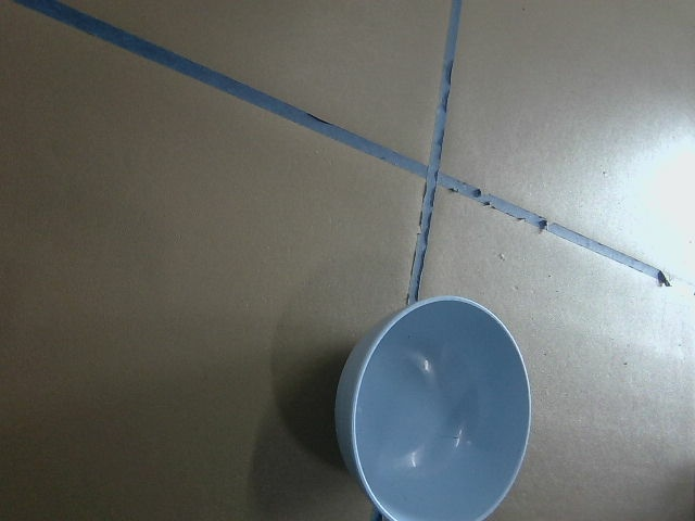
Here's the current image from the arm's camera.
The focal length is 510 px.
Identify whichever of the spot at (295, 104) and the spot at (358, 466) lies farther from the camera.
[a] the spot at (358, 466)
[b] the spot at (295, 104)

[b]

How far off is the spot at (217, 143) from whoever took this picture?
[a] 293 mm
[b] 169 mm

[a]

I'm checking: the spot at (425, 71) further than 800 mm from the camera?
[a] Yes
[b] No

[b]

